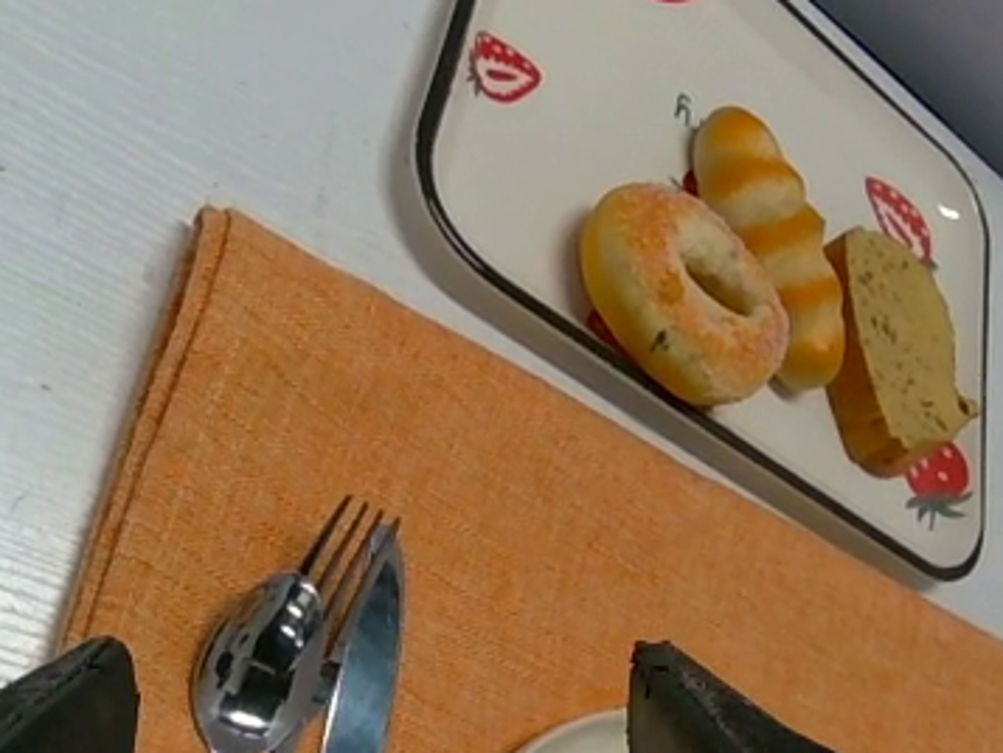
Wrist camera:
Quick check: the bagel at pixel (678, 290) wider than 200 millimeters? (Y/N)
N

Report the depth value at the bagel at pixel (678, 290). I need it in millimeters.
Maybe 410 millimeters.

